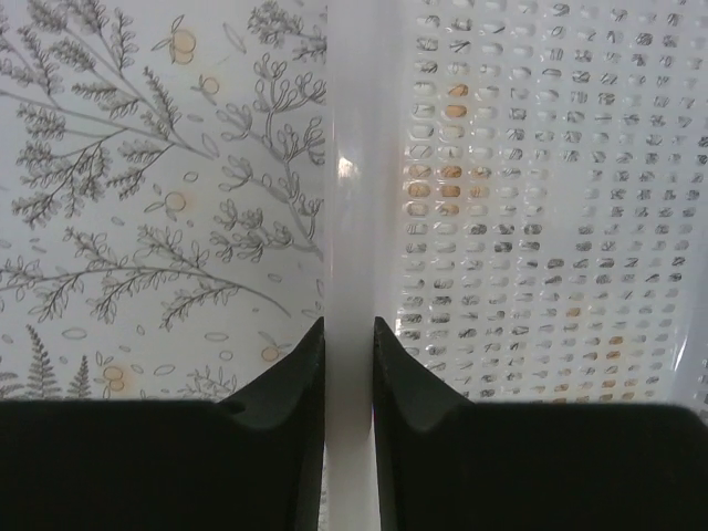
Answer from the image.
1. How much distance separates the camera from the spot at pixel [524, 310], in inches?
9.4 in
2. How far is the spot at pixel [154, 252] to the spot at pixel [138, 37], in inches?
3.7 in
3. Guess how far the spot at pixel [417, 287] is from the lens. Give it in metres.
0.228 m
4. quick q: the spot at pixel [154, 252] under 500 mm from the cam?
yes
